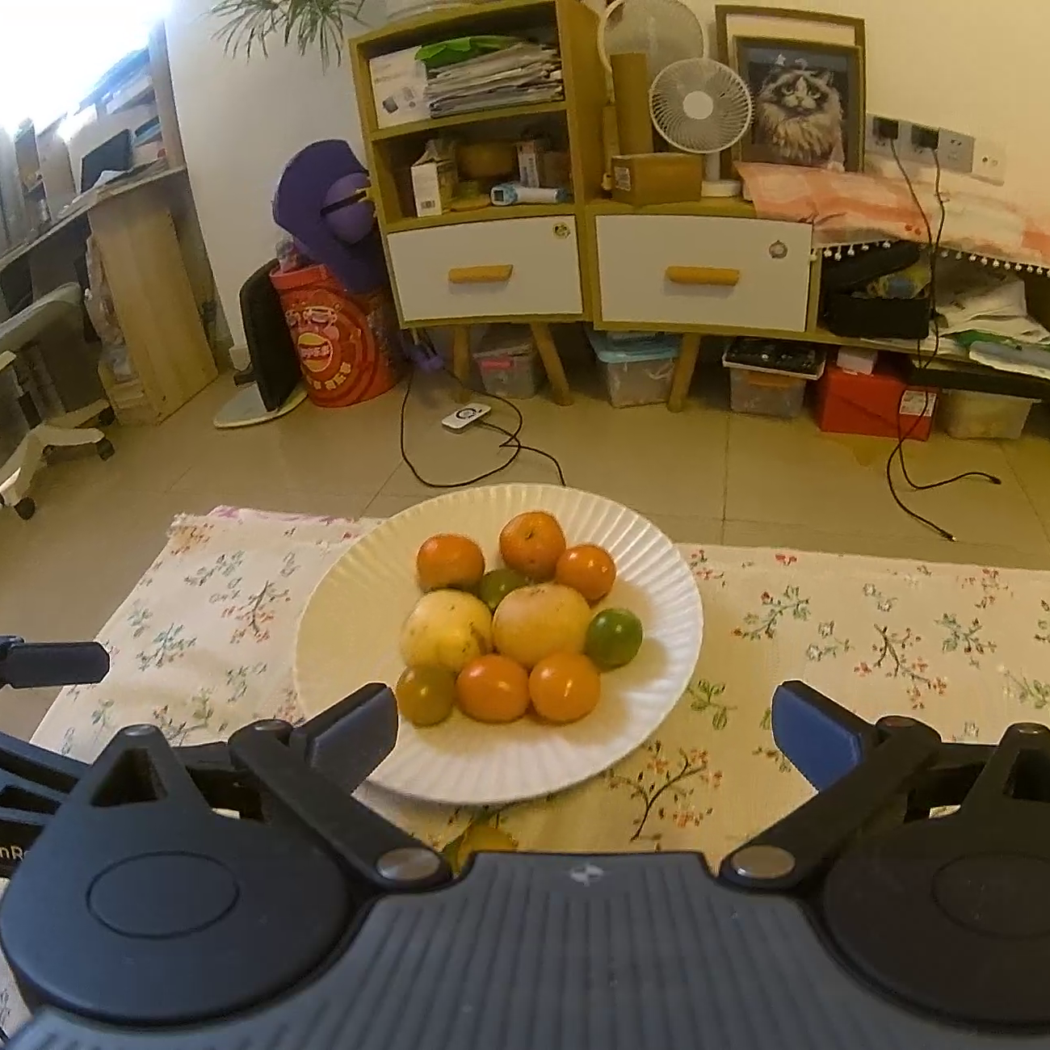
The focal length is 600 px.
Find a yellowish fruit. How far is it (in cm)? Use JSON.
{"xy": [542, 621], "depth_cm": 28.8}
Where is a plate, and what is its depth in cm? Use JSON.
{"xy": [461, 760], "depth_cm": 25.2}
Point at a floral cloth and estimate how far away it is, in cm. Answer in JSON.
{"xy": [968, 650], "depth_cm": 29.5}
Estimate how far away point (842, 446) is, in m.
1.034
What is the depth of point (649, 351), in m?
1.091
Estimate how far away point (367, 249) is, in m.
1.075
